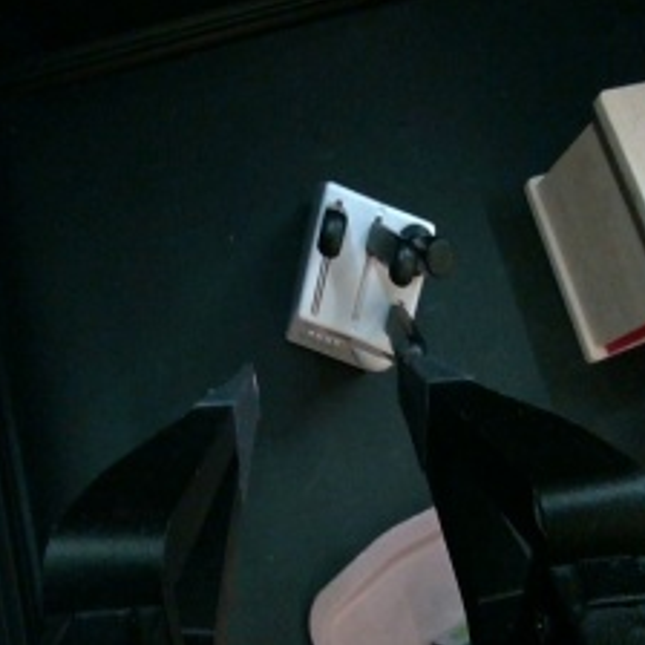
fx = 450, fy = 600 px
Between the spot at (341, 56) and the spot at (260, 583), which is nearer the lens? The spot at (260, 583).
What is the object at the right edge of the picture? A beige box-like object
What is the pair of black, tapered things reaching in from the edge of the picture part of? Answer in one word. Gripper
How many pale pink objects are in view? Just one
Determine whether the block at (361, 289) or the spot at (338, 568) is closer to the camera. The block at (361, 289).
Which lies at the greater depth: the spot at (378, 131) or the spot at (499, 632)? The spot at (378, 131).
